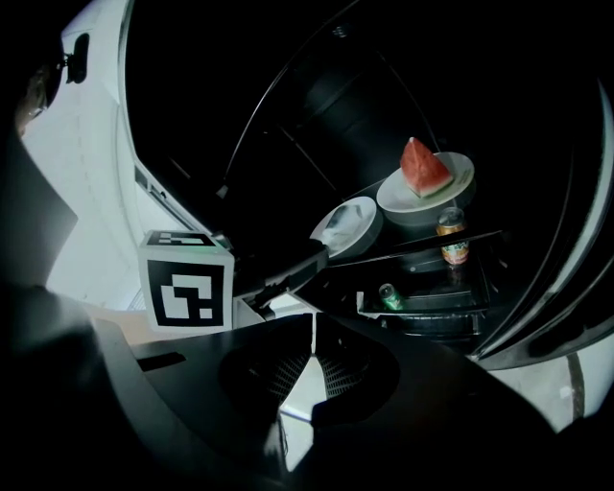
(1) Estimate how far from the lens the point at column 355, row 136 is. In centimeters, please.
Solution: It's roughly 27.2 centimeters from the lens.
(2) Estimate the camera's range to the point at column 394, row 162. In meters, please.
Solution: I'd estimate 0.276 meters.
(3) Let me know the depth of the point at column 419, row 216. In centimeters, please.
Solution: It's 15.3 centimeters away.
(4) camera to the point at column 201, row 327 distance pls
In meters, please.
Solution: It's roughly 0.079 meters from the lens.
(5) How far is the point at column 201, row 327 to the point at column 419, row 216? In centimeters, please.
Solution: Straight line: 23.9 centimeters.
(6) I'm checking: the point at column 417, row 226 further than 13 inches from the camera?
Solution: No
